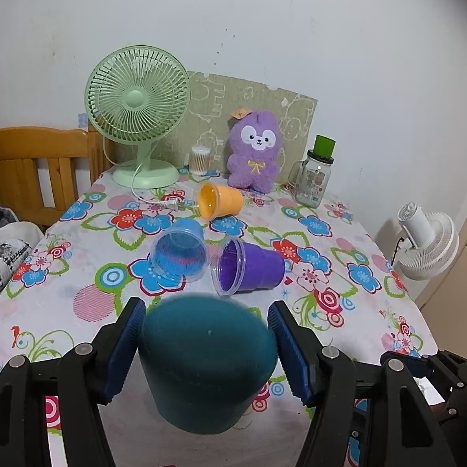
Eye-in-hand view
Which fits the blank to make this true, closer to or farther from: 'the blue cup at <181, 250> is ___ the camera than the dark teal cup at <206, 362>'?
Answer: Farther from
Would a leftward swipe starting at the green desk fan, as seen by the camera, head toward the purple plush toy?
Answer: No
Trimming the image upward from its lower edge, which of the purple plush toy or the blue cup at <181, 250> is the last to be trimmed off?
Answer: The purple plush toy
If x-coordinates increased from the right edge toward the left edge, would the green desk fan have a higher x-coordinate than the purple cup at <248, 266>?
Answer: Yes
Which way do you tap the purple plush toy, right or left in this view, to close the gap between it and the blue cup at <181, 250>?
Answer: Left
